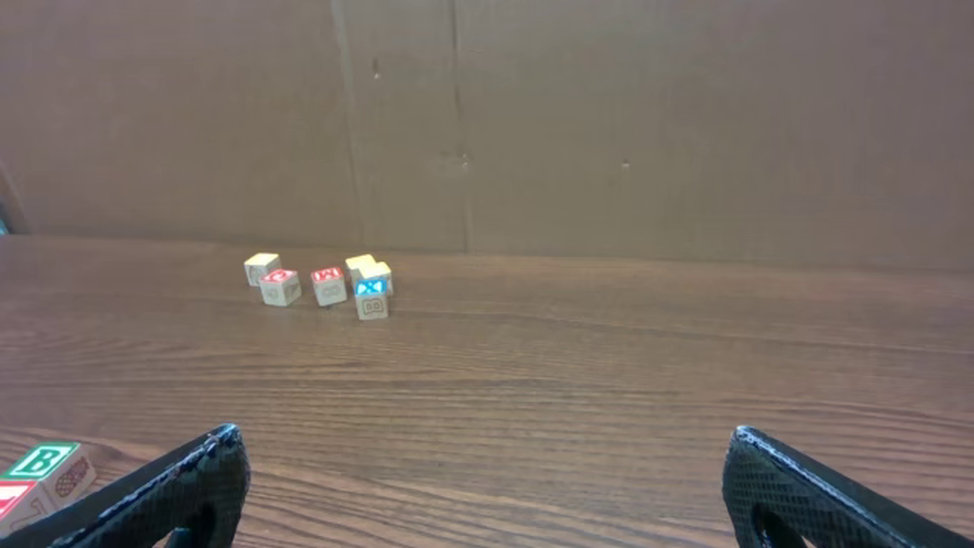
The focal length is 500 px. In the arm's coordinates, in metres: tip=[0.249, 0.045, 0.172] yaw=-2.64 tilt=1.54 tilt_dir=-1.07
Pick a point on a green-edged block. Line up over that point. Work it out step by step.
Green-edged block: pixel (38, 463)
Where the gripper would land: below the image
Gap right in the image: about -0.288 m
Gap up in the image: about 0.152 m
Image right, in the arm's axes = (cos(yaw), sin(yaw)) = (cos(-2.64), sin(-2.64)) = (-0.877, -0.481)
Image up, in the arm's axes = (-sin(yaw), cos(yaw)) = (0.481, -0.877)
Move = gap right * image right + gap up * image up = -0.288 * (-0.877, -0.481) + 0.152 * (0.481, -0.877) = (0.326, 0.005) m
Target = tip + move = (0.249, 0.045) + (0.326, 0.005) = (0.575, 0.050) m
Length of the move = sqrt(0.326^2 + 0.005^2) = 0.326 m
Lined up before moving (within 0.02 m)? 0.326 >= 0.02, so no
